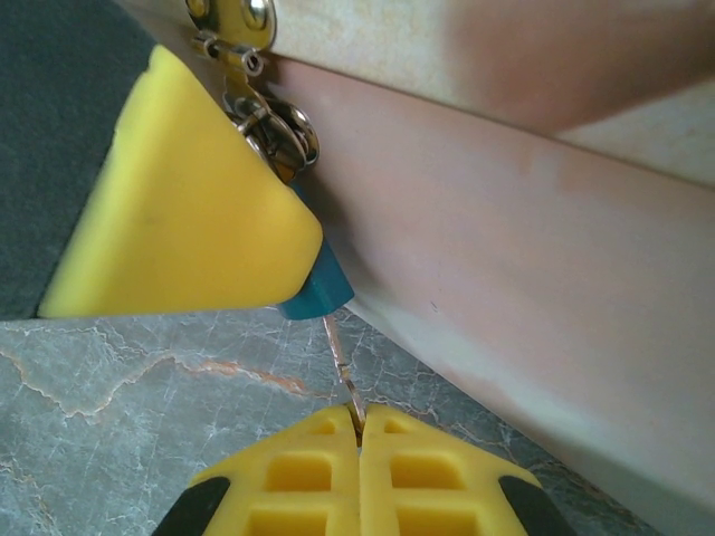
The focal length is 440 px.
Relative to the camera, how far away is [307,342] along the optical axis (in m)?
0.18

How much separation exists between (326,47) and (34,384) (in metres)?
0.24

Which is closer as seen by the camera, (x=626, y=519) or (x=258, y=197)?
(x=258, y=197)

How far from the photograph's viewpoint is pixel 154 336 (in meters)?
0.21

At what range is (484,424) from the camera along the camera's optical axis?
14.3cm

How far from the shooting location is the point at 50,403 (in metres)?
0.21

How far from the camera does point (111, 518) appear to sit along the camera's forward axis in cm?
17.0

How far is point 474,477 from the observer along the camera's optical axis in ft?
0.21

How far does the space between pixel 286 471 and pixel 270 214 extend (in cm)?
4.3

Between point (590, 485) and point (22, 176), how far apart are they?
15.0cm

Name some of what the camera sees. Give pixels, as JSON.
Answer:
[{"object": "metal ring", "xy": [293, 133]}, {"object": "key", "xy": [344, 374]}]

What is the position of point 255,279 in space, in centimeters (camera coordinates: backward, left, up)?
(-7.1, 1.7, -0.3)

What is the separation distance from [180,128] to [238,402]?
0.14 metres

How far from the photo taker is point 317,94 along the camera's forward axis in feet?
0.22

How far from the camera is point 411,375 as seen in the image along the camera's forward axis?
15.8 centimetres

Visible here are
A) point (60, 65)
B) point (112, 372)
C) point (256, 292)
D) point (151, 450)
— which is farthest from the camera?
point (112, 372)

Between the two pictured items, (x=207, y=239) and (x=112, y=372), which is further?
(x=112, y=372)

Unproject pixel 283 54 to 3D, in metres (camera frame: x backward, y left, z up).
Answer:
(-0.064, 0.012, 0.031)
